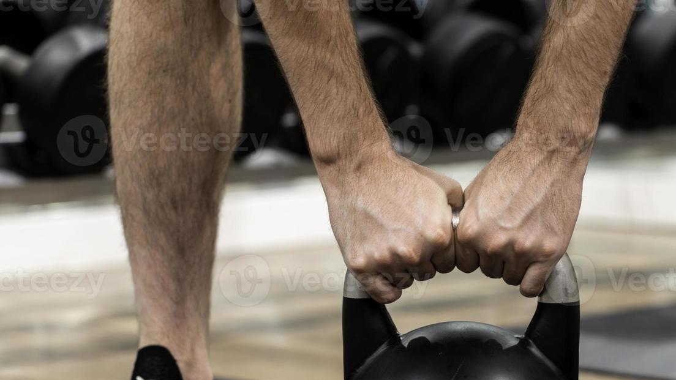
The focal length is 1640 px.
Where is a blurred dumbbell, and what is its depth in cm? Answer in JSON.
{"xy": [261, 93], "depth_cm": 235.5}
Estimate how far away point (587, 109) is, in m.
1.37
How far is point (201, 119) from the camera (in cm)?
160.4
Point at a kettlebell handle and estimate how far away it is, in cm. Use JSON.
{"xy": [540, 331], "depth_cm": 137.9}
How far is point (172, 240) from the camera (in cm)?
159.1
